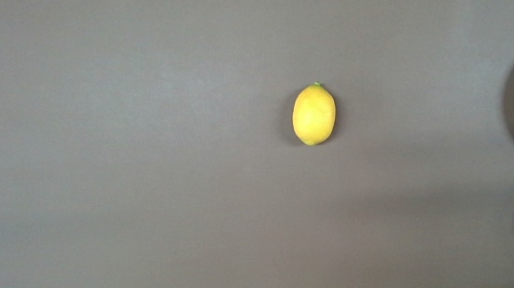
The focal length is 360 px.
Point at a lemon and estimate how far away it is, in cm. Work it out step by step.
Pixel: (315, 116)
Edge pixels: (314, 83), (314, 144)
Span in the image = 144 - 83 = 61 px
Actual span: about 9.1 cm
Distance from the camera = focal length * actual span / span in the image = 360 * 9.1 / 61 = 53.7 cm
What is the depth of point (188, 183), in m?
0.592
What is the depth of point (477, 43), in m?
0.554
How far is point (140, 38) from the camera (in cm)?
55.9
